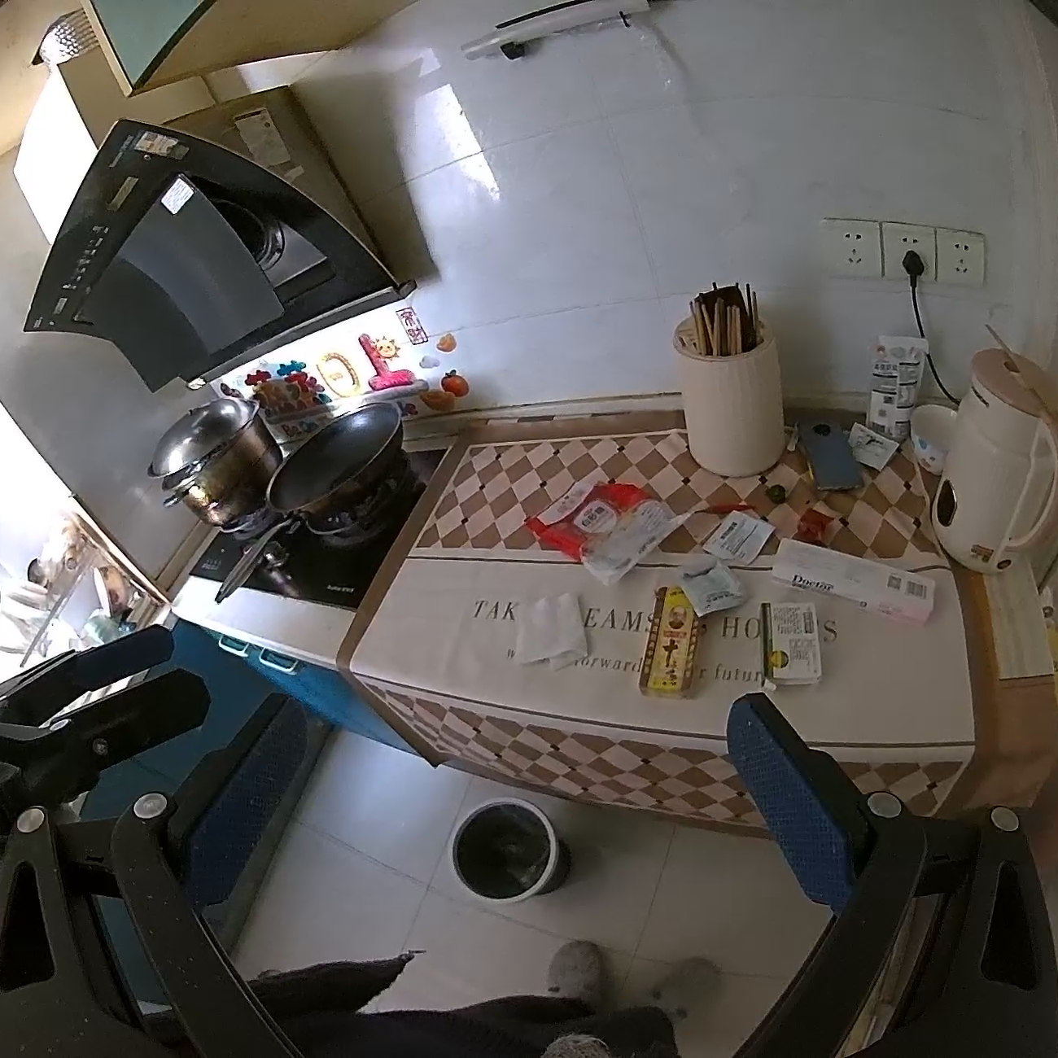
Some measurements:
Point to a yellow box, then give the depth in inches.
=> [672, 644], 21.1 inches
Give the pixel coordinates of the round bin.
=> [512, 848]
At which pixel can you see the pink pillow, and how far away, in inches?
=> not found
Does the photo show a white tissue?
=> yes
